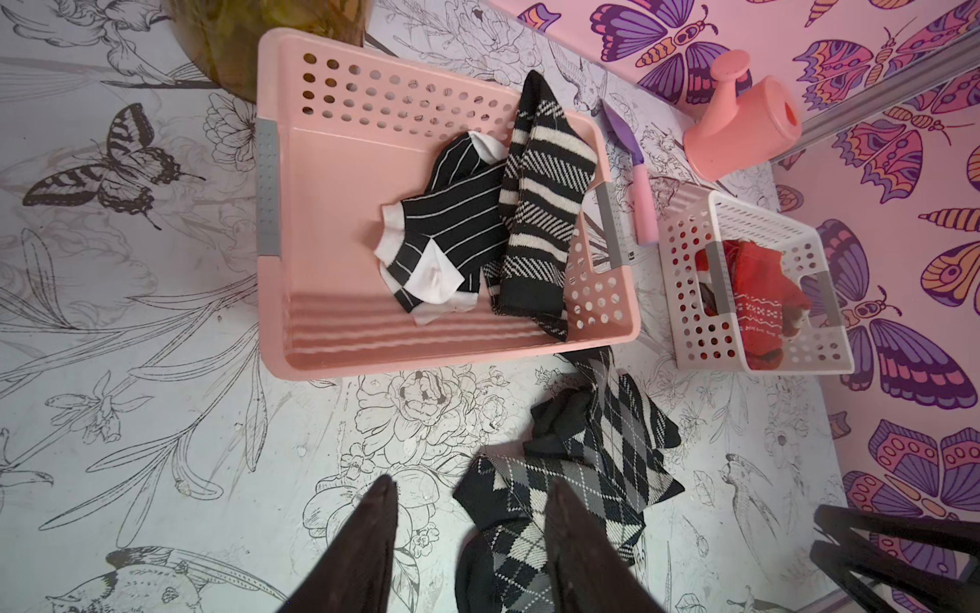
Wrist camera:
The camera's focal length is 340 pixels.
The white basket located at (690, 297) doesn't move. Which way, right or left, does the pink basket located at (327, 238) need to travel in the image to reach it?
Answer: Right
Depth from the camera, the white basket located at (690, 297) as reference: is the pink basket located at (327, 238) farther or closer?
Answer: Closer
